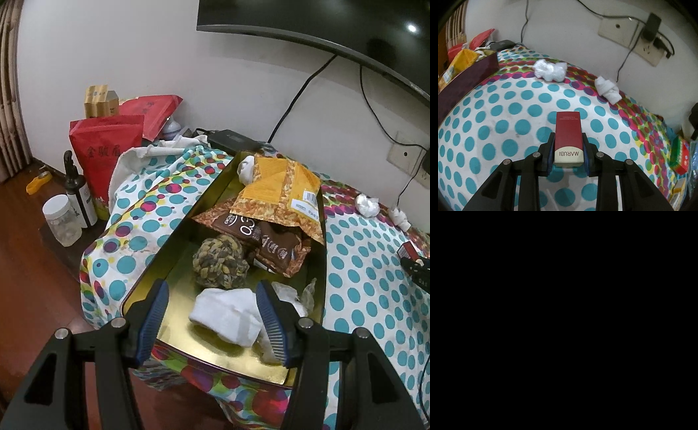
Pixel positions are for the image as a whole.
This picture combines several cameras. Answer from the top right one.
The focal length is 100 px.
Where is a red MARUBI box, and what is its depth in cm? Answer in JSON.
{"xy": [568, 138], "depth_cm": 9.9}
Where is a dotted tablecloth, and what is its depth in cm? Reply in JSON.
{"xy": [503, 117], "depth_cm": 13.2}
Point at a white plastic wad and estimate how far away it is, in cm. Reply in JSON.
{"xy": [550, 71], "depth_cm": 18.5}
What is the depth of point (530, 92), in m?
0.175
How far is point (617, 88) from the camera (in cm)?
19.1
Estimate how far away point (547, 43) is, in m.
0.276
